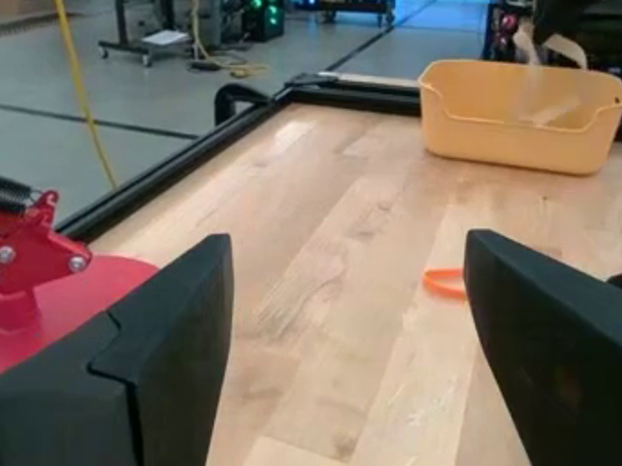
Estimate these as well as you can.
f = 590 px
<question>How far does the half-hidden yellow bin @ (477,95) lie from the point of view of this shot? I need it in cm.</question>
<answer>71 centimeters</answer>
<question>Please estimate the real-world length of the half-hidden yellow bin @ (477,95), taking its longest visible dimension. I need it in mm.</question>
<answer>184 millimeters</answer>
